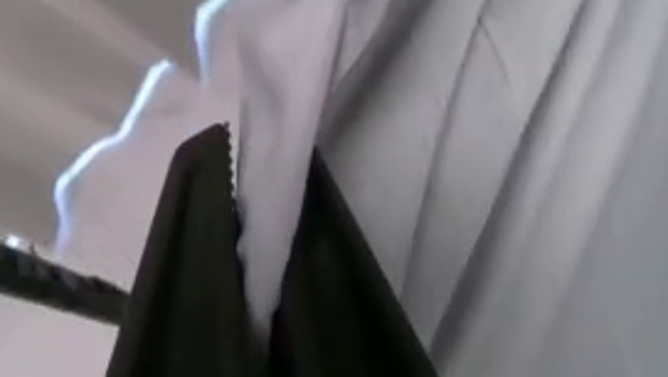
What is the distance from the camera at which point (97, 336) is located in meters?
1.308

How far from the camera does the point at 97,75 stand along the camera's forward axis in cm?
134.6

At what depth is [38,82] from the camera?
126.9 centimetres

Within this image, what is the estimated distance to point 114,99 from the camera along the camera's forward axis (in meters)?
1.408

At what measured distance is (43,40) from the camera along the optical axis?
4.027ft

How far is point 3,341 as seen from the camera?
1.398 m

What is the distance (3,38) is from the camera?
3.851ft

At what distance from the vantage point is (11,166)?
1323 millimetres

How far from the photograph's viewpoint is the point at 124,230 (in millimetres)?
1360
